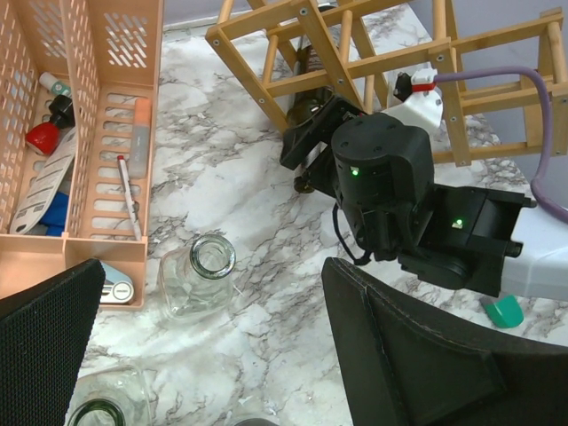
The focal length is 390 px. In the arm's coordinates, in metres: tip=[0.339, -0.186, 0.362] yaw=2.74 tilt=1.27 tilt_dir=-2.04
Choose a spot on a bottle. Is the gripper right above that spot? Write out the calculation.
Bottle: at (197, 266)
Spot straight below the gripper: (161, 340)
Gap right in the image ≈ 0.006 m
Gap up in the image ≈ 0.024 m
Image right, in the arm's axes = (cos(yaw), sin(yaw)) = (cos(2.74), sin(2.74)) = (-0.920, 0.391)
Image up, in the arm's axes = (-sin(yaw), cos(yaw)) = (-0.391, -0.920)
Move = gap right × image right + gap up × image up = 0.006 × (-0.920, 0.391) + 0.024 × (-0.391, -0.920) = (-0.015, -0.020) m
New position = tip + move = (0.339, -0.186) + (-0.015, -0.020) = (0.324, -0.206) m
Length of the move = √((-0.015)² + (-0.020)²) = 0.025 m
Lined up (within 0.02 m)? 0.025 ≥ 0.02, so no
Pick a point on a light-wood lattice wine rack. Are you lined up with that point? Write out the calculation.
Light-wood lattice wine rack: at (278, 21)
Spot straight below the gripper: (161, 340)
Gap right in the image ≈ 0.087 m
Gap up in the image ≈ 0.298 m
Image right, in the arm's axes = (cos(yaw), sin(yaw)) = (cos(2.74), sin(2.74)) = (-0.920, 0.391)
Image up, in the arm's axes = (-sin(yaw), cos(yaw)) = (-0.391, -0.920)
Move = gap right × image right + gap up × image up = 0.087 × (-0.920, 0.391) + 0.298 × (-0.391, -0.920) = (-0.197, -0.240) m
New position = tip + move = (0.339, -0.186) + (-0.197, -0.240) = (0.142, -0.426) m
Length of the move = √((-0.197)² + (-0.240)²) = 0.310 m
Lined up (within 0.02 m)? 0.310 ≥ 0.02, so no
